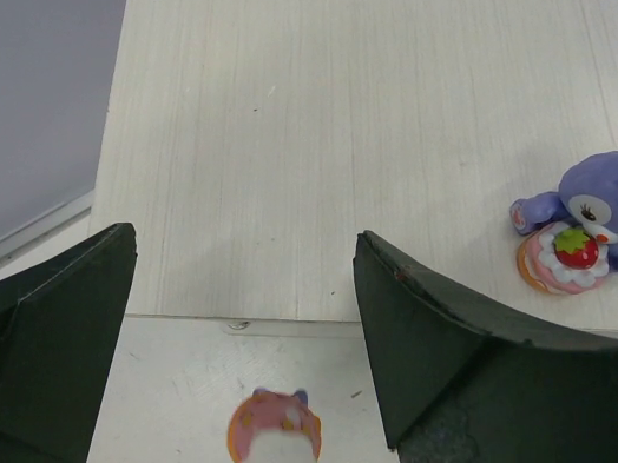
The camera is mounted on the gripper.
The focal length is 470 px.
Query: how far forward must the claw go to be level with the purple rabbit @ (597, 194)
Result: 11 millimeters
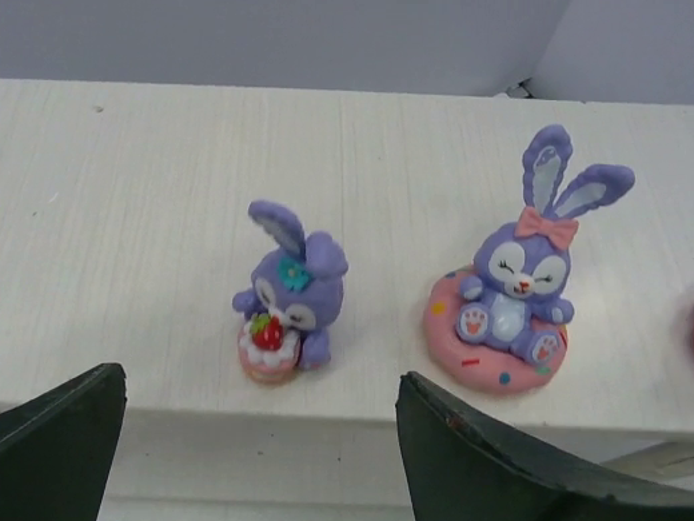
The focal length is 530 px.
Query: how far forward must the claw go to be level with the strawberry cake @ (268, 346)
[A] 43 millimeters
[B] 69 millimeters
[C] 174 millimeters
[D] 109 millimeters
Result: [A]
